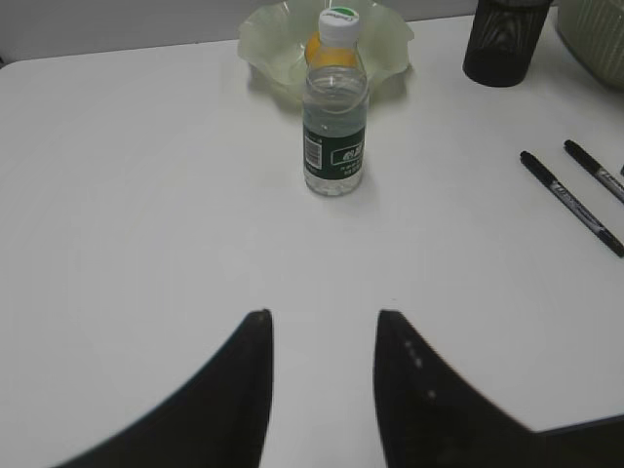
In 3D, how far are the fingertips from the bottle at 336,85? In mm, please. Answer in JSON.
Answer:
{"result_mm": 304}
